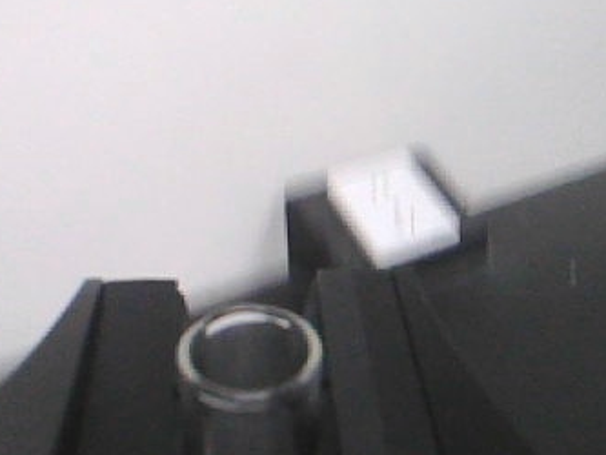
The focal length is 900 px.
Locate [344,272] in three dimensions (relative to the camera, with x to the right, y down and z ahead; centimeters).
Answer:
(0.5, 0.6, 12.0)

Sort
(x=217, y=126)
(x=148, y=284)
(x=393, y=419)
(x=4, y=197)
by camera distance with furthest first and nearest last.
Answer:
(x=217, y=126) > (x=4, y=197) > (x=148, y=284) > (x=393, y=419)

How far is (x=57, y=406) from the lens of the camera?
9.0cm

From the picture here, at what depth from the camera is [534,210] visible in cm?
86.6

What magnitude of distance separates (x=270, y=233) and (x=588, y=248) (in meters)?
0.267

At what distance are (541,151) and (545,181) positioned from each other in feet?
0.103

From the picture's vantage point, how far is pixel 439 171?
2.606 feet

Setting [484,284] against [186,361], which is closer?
[186,361]

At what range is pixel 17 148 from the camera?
0.622 meters

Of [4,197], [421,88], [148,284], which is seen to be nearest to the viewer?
[148,284]

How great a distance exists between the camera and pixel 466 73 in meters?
0.828

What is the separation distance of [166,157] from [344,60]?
0.178 meters

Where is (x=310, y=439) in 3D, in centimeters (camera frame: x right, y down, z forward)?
(0.1, 2.2, 9.8)

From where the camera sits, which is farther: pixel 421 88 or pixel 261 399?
pixel 421 88

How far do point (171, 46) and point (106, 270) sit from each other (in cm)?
17.9

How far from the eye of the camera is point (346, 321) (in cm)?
11.0

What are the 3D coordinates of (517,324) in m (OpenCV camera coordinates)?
(0.154, 0.068, 0.673)

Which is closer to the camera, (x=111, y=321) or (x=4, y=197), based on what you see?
(x=111, y=321)

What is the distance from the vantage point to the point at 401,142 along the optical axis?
2.656 ft

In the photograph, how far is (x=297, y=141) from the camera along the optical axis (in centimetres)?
74.9

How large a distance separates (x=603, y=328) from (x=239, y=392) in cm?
60.7

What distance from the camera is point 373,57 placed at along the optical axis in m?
0.766

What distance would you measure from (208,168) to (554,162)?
0.392 metres
